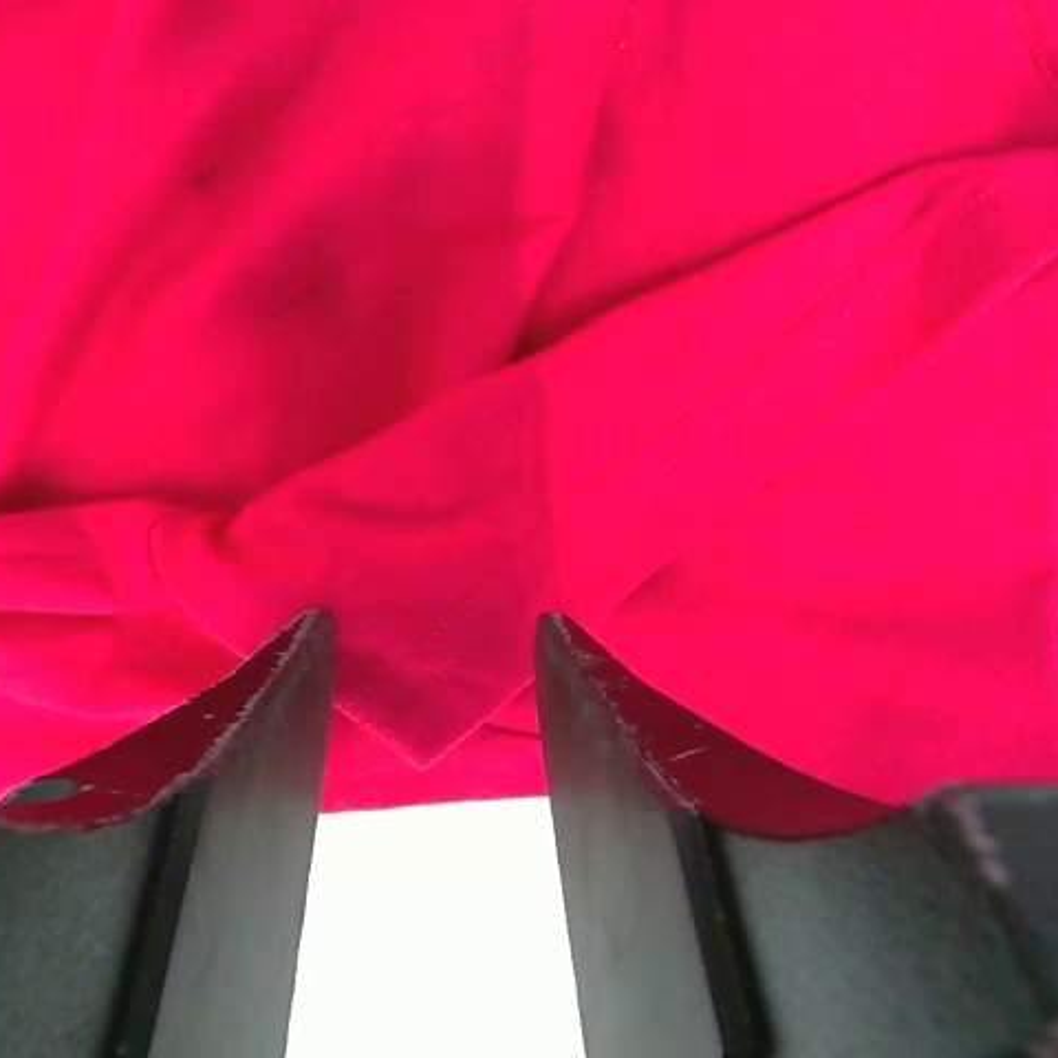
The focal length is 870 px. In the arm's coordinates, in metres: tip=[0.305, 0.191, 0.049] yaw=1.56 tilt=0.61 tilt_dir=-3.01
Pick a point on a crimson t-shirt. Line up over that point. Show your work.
Crimson t-shirt: at (386, 265)
Spot straight below the gripper: (444, 594)
Offset right in the image ≈ -0.010 m
Offset up in the image ≈ 0.062 m
Image right, in the arm's axes = (cos(yaw), sin(yaw)) = (cos(1.56), sin(1.56)) = (0.011, 1.000)
Image up, in the arm's axes = (-sin(yaw), cos(yaw)) = (-1.000, 0.011)
Move = offset right × image right + offset up × image up = -0.010 × (0.011, 1.000) + 0.062 × (-1.000, 0.011) = (-0.062, -0.009) m
New position = tip + move = (0.305, 0.191) + (-0.062, -0.009) = (0.243, 0.182) m
Length of the move = √((-0.062)² + (-0.009)²) = 0.063 m
Already lined up (within 0.02 m)? 0.063 ≥ 0.02, so no
